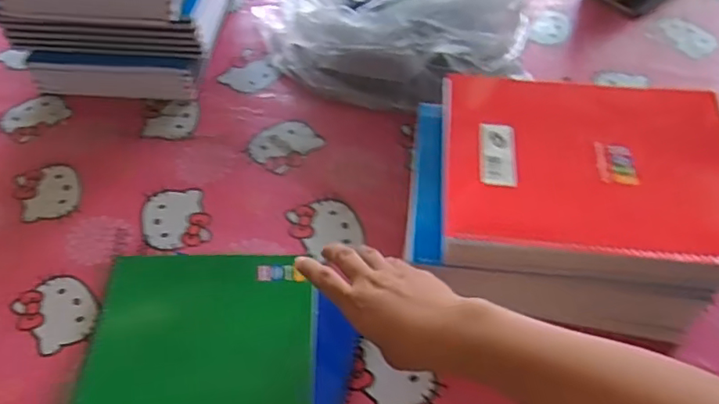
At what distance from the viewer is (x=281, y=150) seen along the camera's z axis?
66.8 cm

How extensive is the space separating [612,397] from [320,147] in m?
0.43

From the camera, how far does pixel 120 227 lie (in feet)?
1.94

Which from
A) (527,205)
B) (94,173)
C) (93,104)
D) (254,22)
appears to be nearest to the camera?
(527,205)

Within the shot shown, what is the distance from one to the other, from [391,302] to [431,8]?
0.37 m

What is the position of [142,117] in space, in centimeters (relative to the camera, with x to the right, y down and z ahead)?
(-27.2, -10.5, 69.8)

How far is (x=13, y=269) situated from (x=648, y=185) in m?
0.61

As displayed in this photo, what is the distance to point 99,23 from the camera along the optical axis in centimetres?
63.6

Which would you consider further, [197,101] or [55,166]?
[197,101]

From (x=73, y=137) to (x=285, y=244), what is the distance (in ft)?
1.03

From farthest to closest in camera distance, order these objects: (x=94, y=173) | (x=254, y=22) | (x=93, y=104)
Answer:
(x=254, y=22), (x=93, y=104), (x=94, y=173)

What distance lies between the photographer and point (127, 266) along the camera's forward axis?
0.53 meters

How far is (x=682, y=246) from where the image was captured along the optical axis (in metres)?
0.51

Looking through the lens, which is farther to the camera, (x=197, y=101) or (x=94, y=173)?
(x=197, y=101)

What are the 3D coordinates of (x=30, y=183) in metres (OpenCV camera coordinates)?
(-0.381, -0.022, 0.635)

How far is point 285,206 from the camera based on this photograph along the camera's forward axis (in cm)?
61.8

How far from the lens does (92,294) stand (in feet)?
1.80

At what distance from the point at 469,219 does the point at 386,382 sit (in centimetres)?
18.5

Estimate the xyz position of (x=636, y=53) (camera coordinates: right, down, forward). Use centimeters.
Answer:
(35.5, -19.2, 78.9)

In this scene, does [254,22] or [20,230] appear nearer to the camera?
[20,230]

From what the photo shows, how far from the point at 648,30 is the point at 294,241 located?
56.1 centimetres

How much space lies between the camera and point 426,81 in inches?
26.89

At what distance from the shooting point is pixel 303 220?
60.8 centimetres
